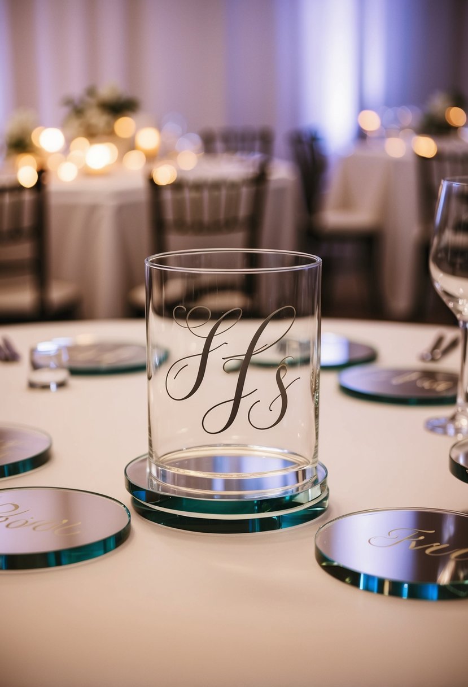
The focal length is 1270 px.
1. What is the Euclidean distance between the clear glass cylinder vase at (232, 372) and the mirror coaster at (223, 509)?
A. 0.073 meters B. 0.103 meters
A
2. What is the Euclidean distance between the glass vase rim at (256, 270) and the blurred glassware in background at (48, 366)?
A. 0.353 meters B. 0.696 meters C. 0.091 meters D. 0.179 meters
A
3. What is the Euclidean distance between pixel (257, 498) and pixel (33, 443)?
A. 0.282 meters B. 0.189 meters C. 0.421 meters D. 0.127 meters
B
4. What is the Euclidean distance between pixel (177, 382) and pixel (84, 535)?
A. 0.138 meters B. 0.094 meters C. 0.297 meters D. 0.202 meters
B
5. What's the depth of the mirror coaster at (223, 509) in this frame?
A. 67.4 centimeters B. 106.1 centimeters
A
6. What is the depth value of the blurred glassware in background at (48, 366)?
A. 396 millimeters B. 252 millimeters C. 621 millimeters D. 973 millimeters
D
